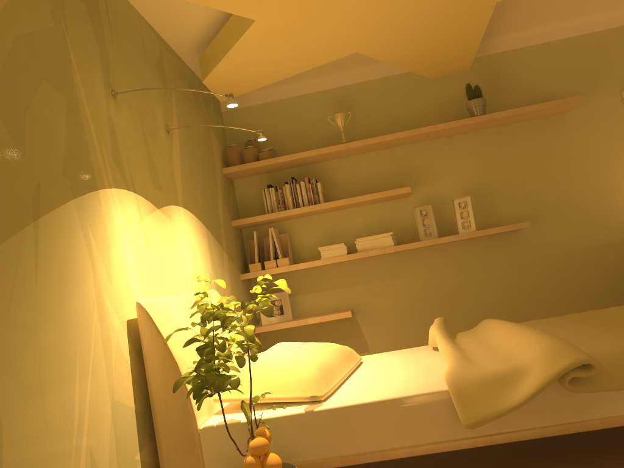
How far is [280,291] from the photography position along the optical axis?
4223 mm

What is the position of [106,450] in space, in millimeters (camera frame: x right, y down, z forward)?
(-671, 709, 1768)

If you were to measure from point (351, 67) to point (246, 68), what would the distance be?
123 centimetres

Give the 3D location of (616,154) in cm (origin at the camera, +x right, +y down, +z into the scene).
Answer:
(226, -59, 400)

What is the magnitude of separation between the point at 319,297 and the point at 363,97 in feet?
5.24

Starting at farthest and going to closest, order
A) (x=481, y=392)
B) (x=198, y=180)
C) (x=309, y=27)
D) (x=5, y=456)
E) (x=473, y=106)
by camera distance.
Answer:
(x=473, y=106) > (x=198, y=180) > (x=309, y=27) > (x=481, y=392) > (x=5, y=456)

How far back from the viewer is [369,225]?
4.17 m

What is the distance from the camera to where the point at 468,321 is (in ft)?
13.3

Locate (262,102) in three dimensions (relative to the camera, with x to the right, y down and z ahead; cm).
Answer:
(-40, -105, 433)

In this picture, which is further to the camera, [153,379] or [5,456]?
[153,379]

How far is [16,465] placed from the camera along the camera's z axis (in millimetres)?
1351

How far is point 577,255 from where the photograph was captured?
13.1ft

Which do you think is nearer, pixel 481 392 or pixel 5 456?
pixel 5 456

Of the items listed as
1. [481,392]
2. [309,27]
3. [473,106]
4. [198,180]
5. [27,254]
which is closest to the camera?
[27,254]

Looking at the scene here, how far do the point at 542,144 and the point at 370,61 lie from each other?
144 cm

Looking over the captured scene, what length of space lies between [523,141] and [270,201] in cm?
196

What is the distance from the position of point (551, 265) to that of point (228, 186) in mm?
2485

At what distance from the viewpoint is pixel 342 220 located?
4203 mm

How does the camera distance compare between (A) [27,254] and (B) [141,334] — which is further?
(B) [141,334]

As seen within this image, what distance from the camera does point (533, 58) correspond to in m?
4.11

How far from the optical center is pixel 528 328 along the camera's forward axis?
2.24 m

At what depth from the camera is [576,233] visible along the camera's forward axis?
400cm

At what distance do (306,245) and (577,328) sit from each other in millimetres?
2207
